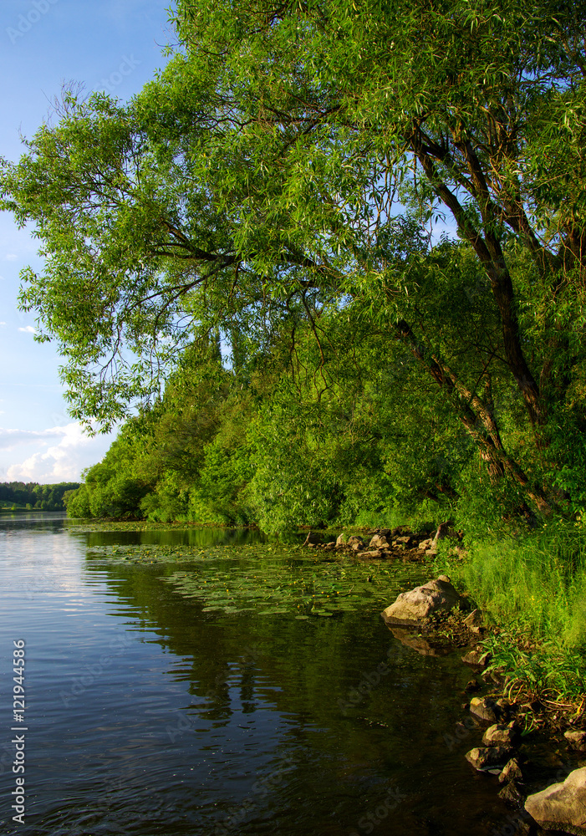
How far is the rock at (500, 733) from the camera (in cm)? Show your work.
Opposite edges: (483, 734), (518, 734)
Physical size ≈ 36.8 cm
Size in the image = 518 − 483 = 35 px
Focal length ≈ 570 px
Distance from the camera = focal length × physical size ÷ size in the image = 570 × 36.8 ÷ 35 = 599.3 cm
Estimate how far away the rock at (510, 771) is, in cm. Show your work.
Opposite edges: (511, 758), (511, 783)
Physical size ≈ 23.0 cm
Size in the image = 783 − 758 = 25 px
Distance from the camera = focal length × physical size ÷ size in the image = 570 × 23.0 ÷ 25 = 524.4 cm
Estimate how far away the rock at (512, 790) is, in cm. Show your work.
Opposite edges: (503, 786), (523, 801)
Physical size ≈ 22.4 cm
Size in the image = √((523 − 503)² + (801 − 786)²) = 25 px
Distance from the camera = focal length × physical size ÷ size in the image = 570 × 22.4 ÷ 25 = 510.7 cm
